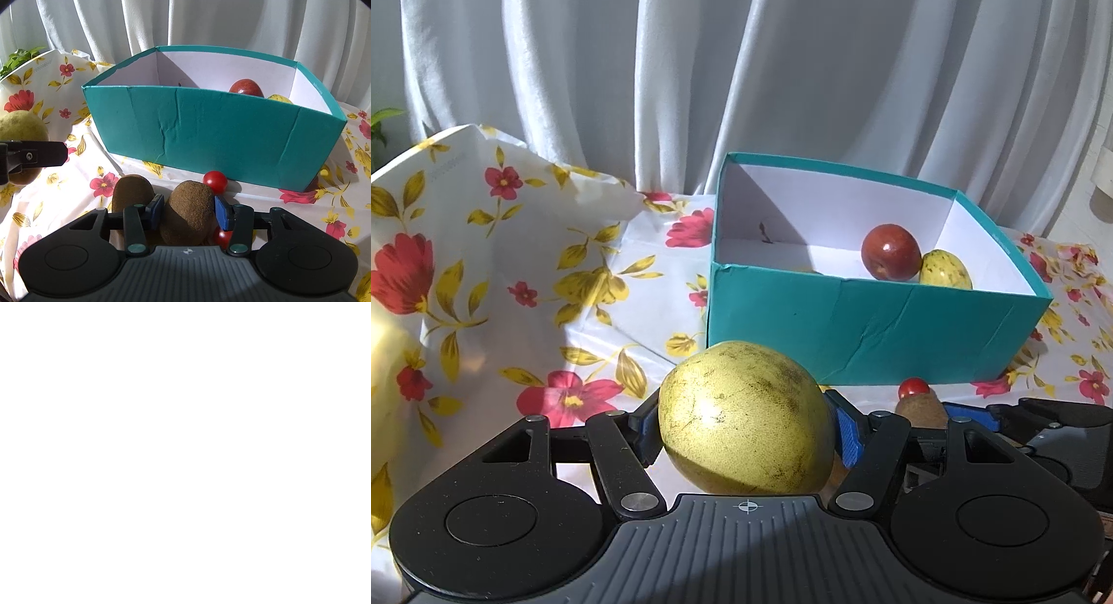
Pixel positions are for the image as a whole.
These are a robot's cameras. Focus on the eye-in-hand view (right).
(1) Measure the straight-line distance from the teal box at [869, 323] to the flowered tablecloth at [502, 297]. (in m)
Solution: 0.311
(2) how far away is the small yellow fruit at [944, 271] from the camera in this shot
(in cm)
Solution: 34.0
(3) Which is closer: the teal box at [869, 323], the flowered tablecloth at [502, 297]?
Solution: teal box
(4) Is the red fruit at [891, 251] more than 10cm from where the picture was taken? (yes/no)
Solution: Yes
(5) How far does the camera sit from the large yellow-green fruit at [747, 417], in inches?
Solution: 3.8
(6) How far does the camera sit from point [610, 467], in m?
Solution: 0.071
